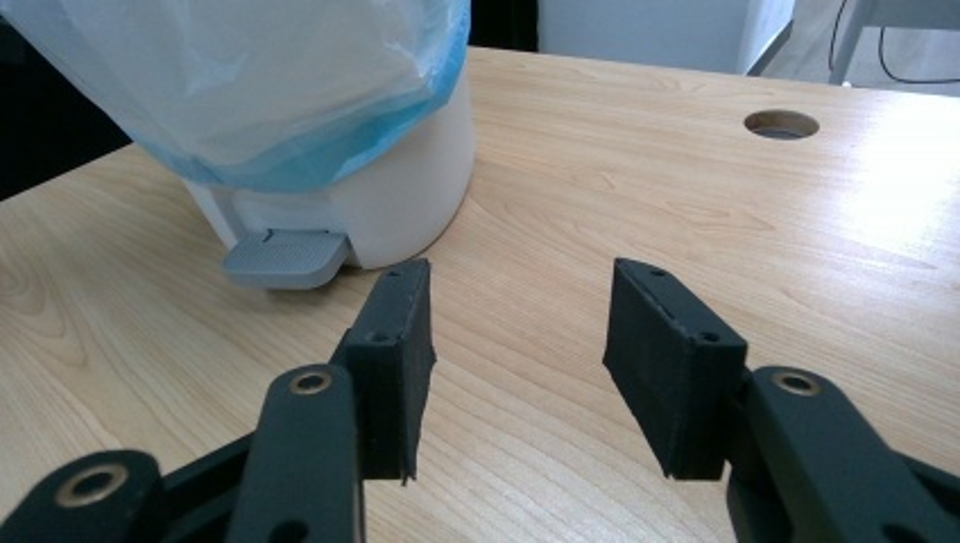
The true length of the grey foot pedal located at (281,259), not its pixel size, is 7.0 cm.
